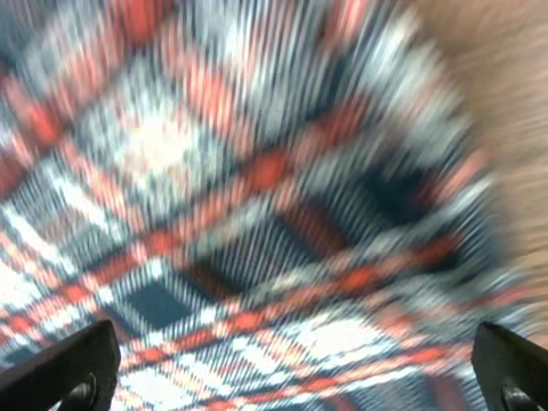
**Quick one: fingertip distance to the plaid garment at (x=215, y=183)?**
around 1.8 inches

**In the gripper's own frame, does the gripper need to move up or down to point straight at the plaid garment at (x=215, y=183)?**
up

